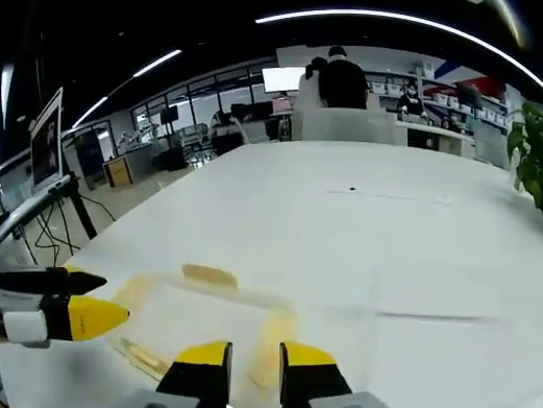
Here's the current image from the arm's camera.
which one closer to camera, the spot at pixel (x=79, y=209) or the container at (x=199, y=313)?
the container at (x=199, y=313)

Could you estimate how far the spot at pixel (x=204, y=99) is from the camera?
4.36 metres

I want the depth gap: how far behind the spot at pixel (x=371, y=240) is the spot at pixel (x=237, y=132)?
3.38 metres

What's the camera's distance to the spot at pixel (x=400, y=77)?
3.01 metres

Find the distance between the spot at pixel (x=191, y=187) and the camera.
0.53 metres

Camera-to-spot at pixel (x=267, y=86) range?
2.35 metres

